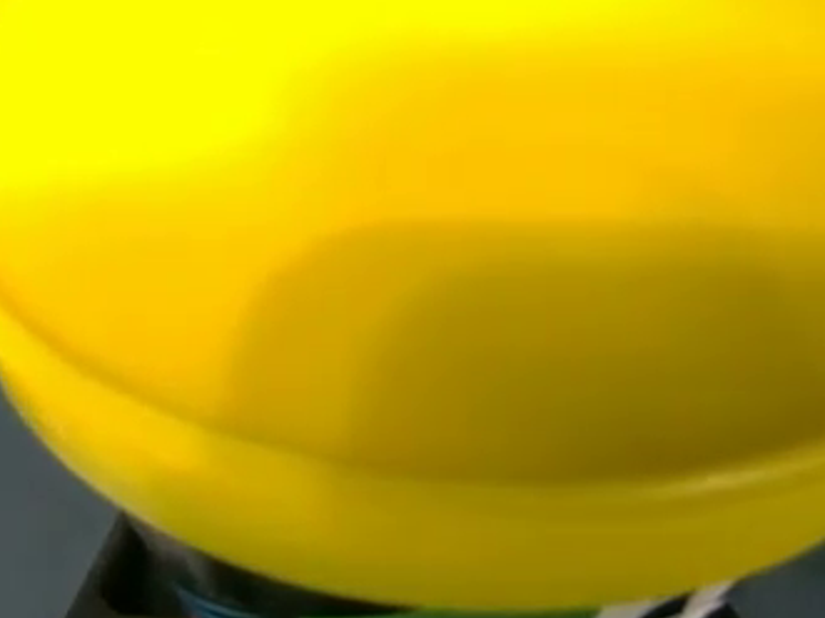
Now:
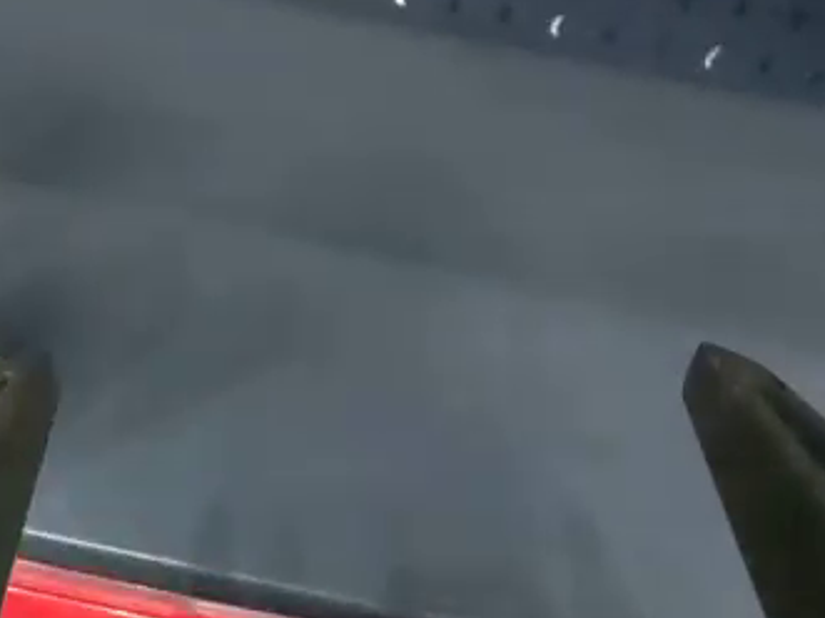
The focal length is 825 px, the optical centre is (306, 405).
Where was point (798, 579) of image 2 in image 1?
on the gripper
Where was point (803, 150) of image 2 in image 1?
out of view
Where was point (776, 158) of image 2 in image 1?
out of view
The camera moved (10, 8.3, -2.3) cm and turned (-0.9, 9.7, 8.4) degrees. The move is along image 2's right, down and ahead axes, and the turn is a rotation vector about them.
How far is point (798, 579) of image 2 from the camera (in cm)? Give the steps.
Match in image 1: it moves with the camera, so can't triangulate
Depth by eye ≈ 9.7 cm
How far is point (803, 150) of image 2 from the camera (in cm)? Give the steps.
Match in image 1: out of view, so can't triangulate
Depth by eye ≈ 37.9 cm
